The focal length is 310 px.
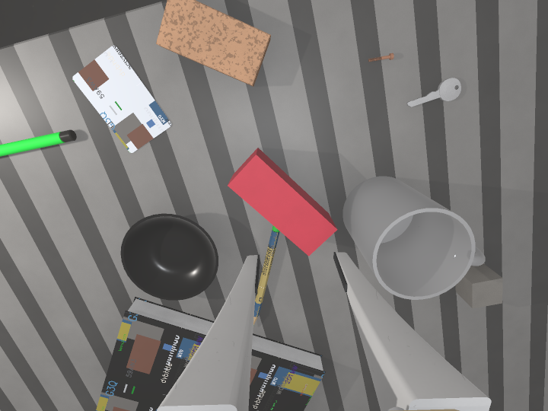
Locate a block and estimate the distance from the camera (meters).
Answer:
(282, 202), 0.289 meters

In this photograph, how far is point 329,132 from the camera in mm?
314

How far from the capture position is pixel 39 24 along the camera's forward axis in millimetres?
1069

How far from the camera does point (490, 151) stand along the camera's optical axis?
32.3 centimetres

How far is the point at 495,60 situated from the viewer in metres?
0.29

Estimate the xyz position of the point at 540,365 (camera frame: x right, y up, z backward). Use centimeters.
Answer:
(35.5, -21.4, -41.4)

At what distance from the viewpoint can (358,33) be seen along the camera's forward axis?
286 mm

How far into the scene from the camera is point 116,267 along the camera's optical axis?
1.180 feet

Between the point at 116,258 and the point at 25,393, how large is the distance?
25.4cm

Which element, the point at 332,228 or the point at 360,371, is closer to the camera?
the point at 332,228

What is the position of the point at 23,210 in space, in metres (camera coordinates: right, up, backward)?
(-0.271, -0.005, -0.336)

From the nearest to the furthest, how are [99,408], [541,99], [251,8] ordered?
[251,8], [541,99], [99,408]

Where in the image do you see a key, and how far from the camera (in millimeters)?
(441, 93), 301 millimeters

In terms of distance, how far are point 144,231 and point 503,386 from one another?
0.51m

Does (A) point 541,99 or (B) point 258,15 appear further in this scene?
(A) point 541,99

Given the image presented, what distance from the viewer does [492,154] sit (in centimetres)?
32.3

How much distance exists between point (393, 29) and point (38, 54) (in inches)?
13.01

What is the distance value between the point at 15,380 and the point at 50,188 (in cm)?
28.2

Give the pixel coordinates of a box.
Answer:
(213,39)

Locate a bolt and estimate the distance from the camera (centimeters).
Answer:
(381, 58), 28.9 centimeters

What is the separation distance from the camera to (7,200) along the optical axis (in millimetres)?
332

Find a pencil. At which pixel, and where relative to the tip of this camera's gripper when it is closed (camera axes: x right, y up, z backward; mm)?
(266,271), offset (-22, -45, -171)

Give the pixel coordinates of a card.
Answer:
(122, 99)
